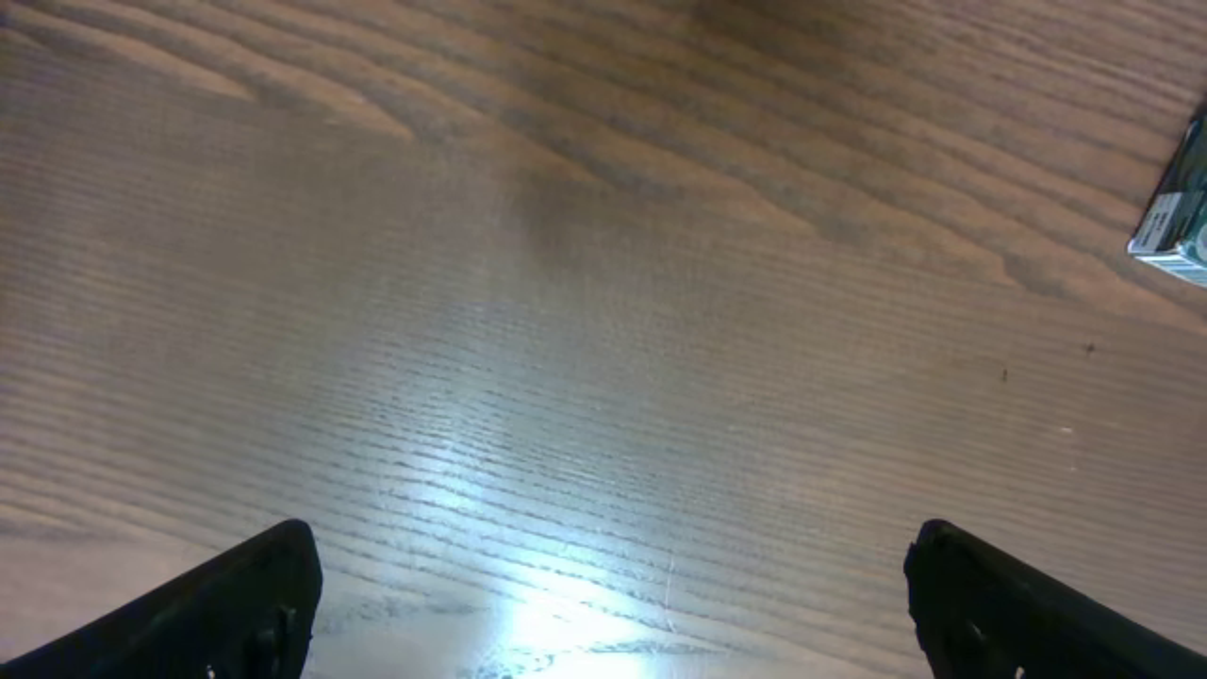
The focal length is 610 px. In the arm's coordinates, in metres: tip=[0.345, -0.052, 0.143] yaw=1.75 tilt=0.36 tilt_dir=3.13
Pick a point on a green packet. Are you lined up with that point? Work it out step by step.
Green packet: at (1166, 244)
Spot straight below the gripper: (579, 384)
Offset right in the image ≈ 0.232 m
Offset up in the image ≈ 0.059 m
Image right, in the arm's axes = (cos(yaw), sin(yaw)) = (cos(1.75), sin(1.75)) = (-0.178, 0.984)
Image up, in the arm's axes = (-sin(yaw), cos(yaw)) = (-0.984, -0.178)
Move = offset right × image right + offset up × image up = 0.232 × (-0.178, 0.984) + 0.059 × (-0.984, -0.178) = (-0.099, 0.218) m
Target = tip + move = (0.345, -0.052) + (-0.099, 0.218) = (0.246, 0.166) m
Distance to move = √((-0.099)² + 0.218²) = 0.239 m
Lined up (within 0.02 m)? 0.239 ≥ 0.02, so no
